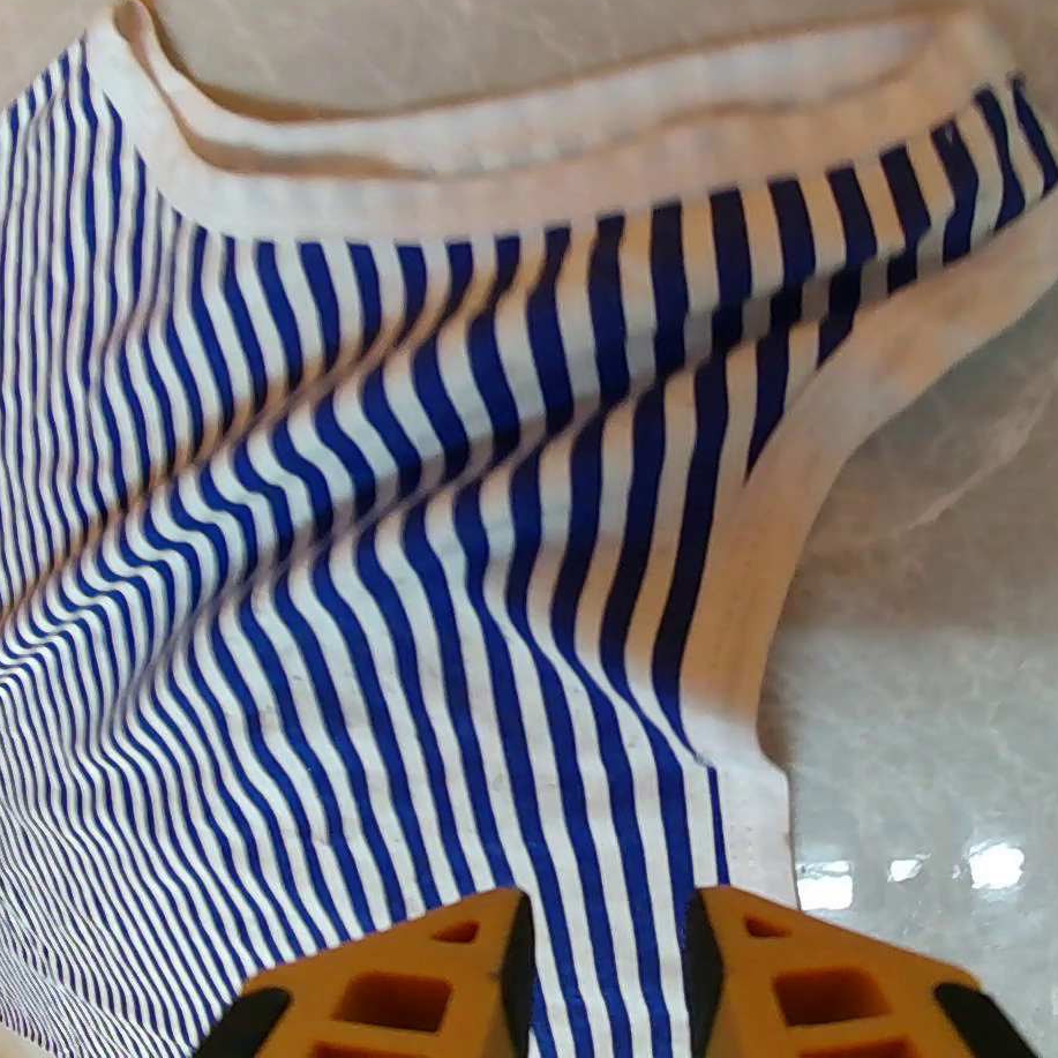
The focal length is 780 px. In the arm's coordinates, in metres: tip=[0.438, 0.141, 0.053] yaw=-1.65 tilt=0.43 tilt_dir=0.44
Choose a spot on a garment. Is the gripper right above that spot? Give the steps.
Garment: pixel (329, 510)
Spot straight below the gripper: (652, 758)
Offset right in the picture ≈ -0.061 m
Offset up in the picture ≈ 0.043 m
Picture right, in the arm's axes = (cos(yaw), sin(yaw)) = (cos(-1.65), sin(-1.65)) = (-0.079, -0.997)
Picture up, in the arm's axes = (-sin(yaw), cos(yaw)) = (0.997, -0.079)
Move = offset right · picture right + offset up · picture up = -0.061 · (-0.079, -0.997) + 0.043 · (0.997, -0.079) = (0.048, 0.057) m
New position = tip + move = (0.438, 0.141) + (0.048, 0.057) = (0.486, 0.198) m
Length of the move = √(0.048² + 0.057²) = 0.075 m
Lined up (within 0.02 m)? 0.075 ≥ 0.02, so no
